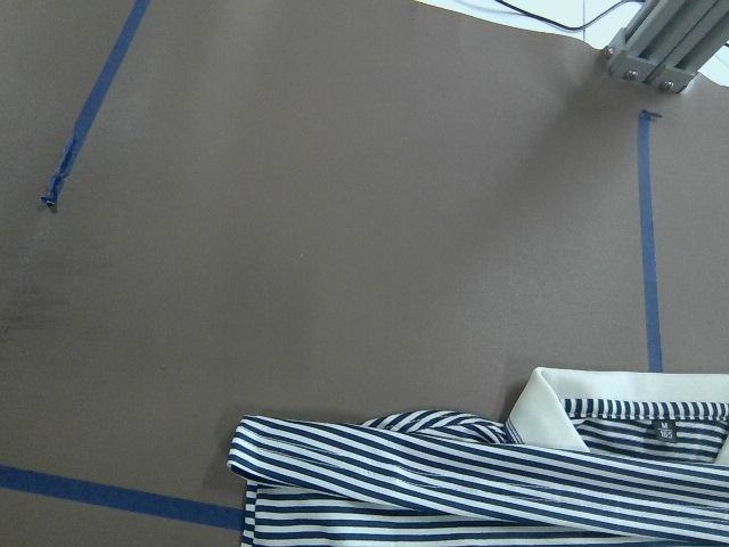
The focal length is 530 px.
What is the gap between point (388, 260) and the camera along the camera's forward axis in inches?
13.58

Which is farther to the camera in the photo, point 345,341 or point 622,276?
point 622,276

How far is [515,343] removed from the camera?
13.27 inches

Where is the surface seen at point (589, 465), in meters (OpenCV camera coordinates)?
(0.127, 0.107, 0.299)

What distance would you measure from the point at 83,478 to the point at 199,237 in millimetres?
146

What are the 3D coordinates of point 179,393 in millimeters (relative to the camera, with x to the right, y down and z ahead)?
(-103, 65, 293)

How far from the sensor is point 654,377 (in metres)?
0.34

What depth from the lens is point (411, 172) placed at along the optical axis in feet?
1.23

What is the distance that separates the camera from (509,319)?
0.34 metres

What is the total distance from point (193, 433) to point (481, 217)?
0.755 ft

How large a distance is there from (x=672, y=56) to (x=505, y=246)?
21.4cm

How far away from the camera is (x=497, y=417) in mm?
320

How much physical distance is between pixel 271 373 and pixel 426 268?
120 millimetres

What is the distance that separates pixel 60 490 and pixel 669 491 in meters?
0.33

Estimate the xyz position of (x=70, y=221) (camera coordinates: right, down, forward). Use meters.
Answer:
(-0.178, -0.033, 0.320)

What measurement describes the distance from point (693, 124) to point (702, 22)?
8.5 cm

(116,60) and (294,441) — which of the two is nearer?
(294,441)

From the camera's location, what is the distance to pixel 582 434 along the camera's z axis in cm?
32.1

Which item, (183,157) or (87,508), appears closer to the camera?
(87,508)

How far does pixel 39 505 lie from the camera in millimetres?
262

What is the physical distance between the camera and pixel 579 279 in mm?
363

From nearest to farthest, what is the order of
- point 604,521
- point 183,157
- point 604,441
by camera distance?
1. point 604,521
2. point 604,441
3. point 183,157

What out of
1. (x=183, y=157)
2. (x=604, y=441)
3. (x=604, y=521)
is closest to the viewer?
(x=604, y=521)
